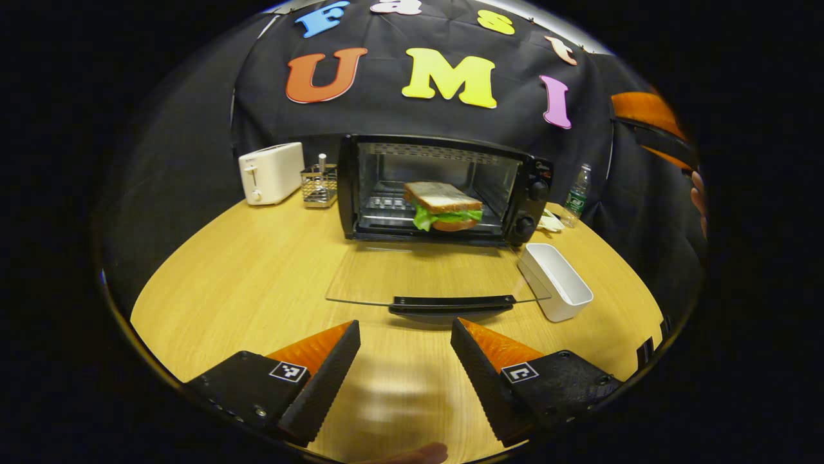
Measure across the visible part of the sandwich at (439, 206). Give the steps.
Physical size ~ 10.2 cm
Opposite edges: (414, 206), (481, 206)
Size in the image = 481 - 414 = 67 px
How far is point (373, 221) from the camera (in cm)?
34.3
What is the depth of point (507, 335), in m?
0.191
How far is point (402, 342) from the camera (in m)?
0.187
